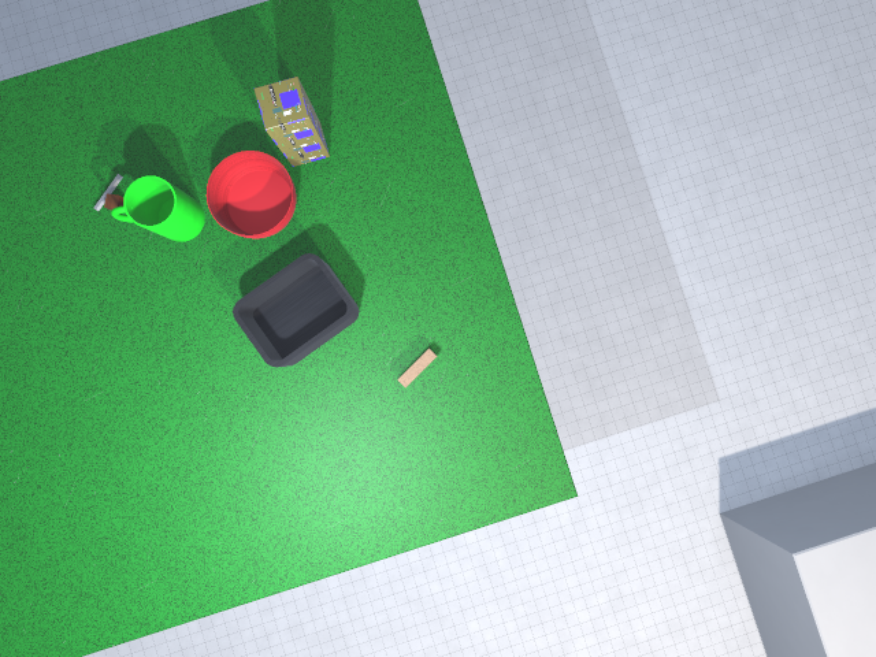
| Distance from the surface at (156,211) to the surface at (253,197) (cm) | 15 |
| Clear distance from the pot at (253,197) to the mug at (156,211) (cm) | 3 |
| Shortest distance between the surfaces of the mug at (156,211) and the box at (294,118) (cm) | 15 |
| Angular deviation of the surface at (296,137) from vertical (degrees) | 0 |
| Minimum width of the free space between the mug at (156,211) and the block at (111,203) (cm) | 3 |
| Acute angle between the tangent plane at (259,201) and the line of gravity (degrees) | 90 |
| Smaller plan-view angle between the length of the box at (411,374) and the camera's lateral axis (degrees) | 45 |
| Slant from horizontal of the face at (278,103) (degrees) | 0 |
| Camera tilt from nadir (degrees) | 3 |
